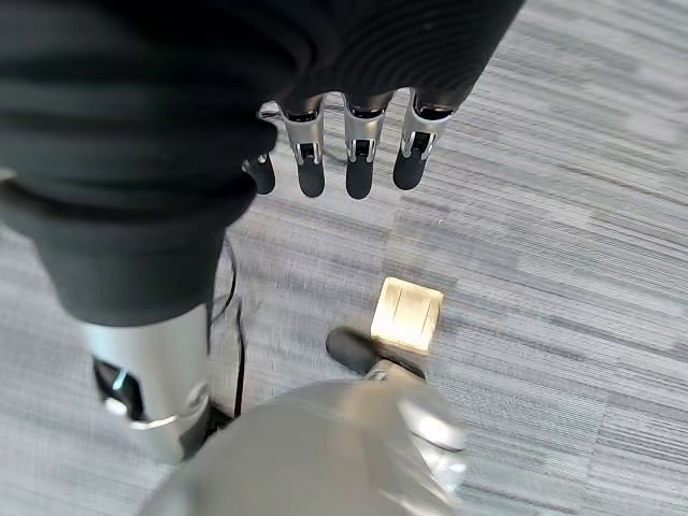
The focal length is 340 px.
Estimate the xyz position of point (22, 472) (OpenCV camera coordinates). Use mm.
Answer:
(-549, 357, 602)

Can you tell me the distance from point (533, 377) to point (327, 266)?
0.489 metres

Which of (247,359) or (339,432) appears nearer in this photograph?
(339,432)

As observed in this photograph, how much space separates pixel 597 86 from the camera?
0.777 m

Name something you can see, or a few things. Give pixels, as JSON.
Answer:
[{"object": "small pale square", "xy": [406, 313]}]

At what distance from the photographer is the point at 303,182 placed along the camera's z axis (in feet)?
0.570

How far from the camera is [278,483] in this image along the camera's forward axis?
20.0 centimetres

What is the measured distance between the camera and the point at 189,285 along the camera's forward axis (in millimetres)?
69

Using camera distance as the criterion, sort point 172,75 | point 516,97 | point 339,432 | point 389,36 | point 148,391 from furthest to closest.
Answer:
point 516,97
point 339,432
point 148,391
point 389,36
point 172,75

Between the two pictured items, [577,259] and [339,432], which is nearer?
[339,432]

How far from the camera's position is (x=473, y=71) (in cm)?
8.2

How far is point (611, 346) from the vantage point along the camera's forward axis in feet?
2.394

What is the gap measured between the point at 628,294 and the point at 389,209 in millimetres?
556

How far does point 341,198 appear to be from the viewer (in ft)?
2.281

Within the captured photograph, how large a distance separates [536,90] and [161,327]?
3.127 feet

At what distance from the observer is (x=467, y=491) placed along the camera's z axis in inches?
27.04

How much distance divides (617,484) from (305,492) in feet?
2.877

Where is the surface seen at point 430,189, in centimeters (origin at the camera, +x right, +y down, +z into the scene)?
(21.7, -17.9, 71.9)
